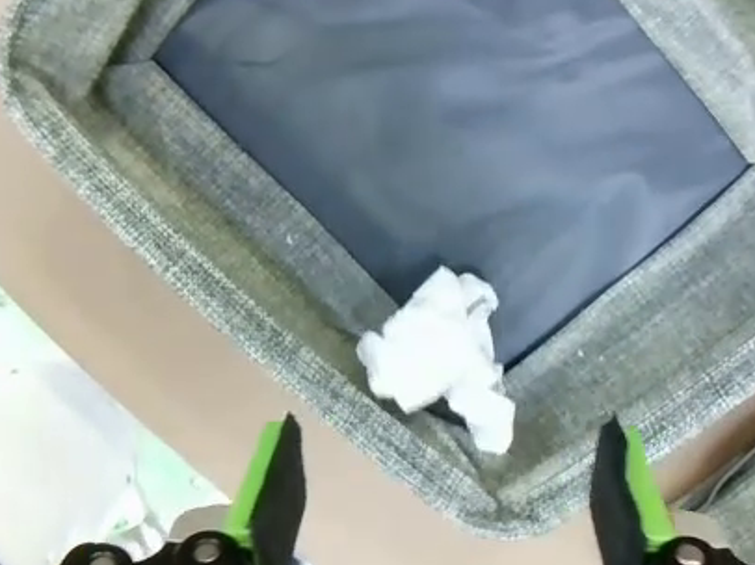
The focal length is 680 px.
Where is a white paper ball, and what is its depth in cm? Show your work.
Pixel: (439, 361)
Opposite edges: (427, 406), (490, 286)
Apparent span = sqrt((490 - 427)^2 + (406 - 286)^2) = 136 px
Physical span ≈ 5.7 cm
Distance from the camera = focal length * physical span / apparent span = 680 * 5.7 / 136 = 28.5 cm
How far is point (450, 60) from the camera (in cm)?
26.2
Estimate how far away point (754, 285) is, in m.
0.250
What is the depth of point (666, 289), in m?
0.283
